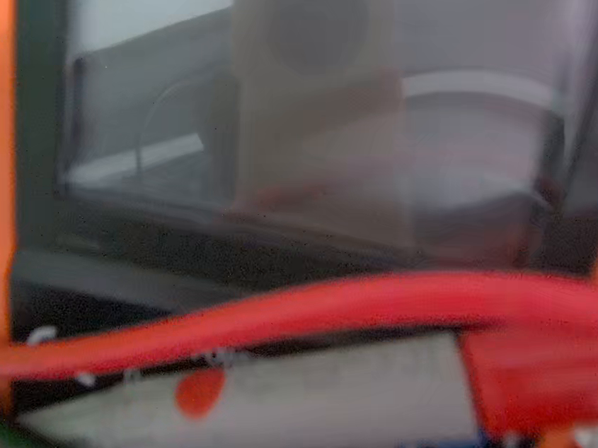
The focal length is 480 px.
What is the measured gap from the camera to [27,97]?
54 mm

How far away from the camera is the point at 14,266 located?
2.37 inches

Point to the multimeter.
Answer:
(312,18)

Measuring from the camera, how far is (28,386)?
0.064 meters

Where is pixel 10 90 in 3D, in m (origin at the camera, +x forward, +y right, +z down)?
(0.054, -0.036, -0.015)

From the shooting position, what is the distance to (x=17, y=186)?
0.190 ft

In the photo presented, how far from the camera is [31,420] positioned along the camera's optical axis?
62 mm

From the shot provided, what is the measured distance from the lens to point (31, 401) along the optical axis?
6.5cm

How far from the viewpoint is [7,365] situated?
2.40 inches

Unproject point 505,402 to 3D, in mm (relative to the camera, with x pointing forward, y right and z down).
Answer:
(55, 21, 17)

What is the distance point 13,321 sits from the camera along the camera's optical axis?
63mm
